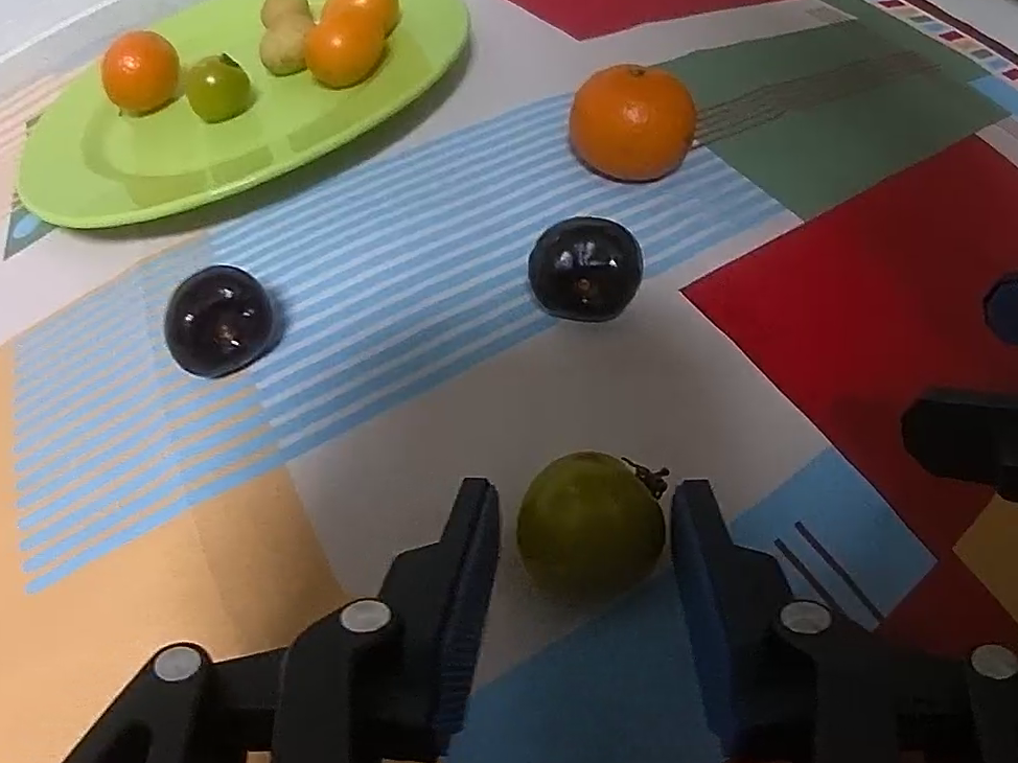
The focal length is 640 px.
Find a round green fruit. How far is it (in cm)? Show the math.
Pixel: (588, 523)
Opposite edges: (518, 524), (665, 528)
Size in pixels = √((665 - 518)² + (528 - 524)²) = 147 px
True size ≈ 2.7 cm
Depth = focal length × true size / size in pixels = 640 × 2.7 / 147 = 11.8 cm
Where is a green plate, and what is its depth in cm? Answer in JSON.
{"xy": [95, 164], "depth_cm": 20.4}
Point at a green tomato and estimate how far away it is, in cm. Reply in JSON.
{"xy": [216, 85], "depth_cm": 21.3}
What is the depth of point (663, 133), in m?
0.189
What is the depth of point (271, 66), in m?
0.241
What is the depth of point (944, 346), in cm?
16.6
